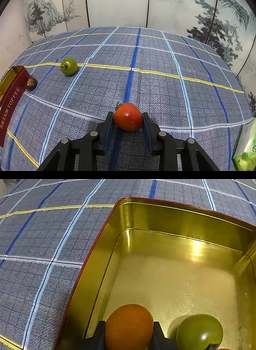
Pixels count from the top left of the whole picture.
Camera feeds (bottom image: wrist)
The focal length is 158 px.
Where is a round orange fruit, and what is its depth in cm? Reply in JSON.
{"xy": [129, 330], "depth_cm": 10.0}
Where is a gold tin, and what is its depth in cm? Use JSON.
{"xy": [181, 223], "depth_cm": 15.9}
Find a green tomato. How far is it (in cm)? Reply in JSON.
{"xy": [199, 335], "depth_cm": 9.9}
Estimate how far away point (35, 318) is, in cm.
14.5
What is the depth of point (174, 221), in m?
0.16
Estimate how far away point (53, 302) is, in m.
0.15
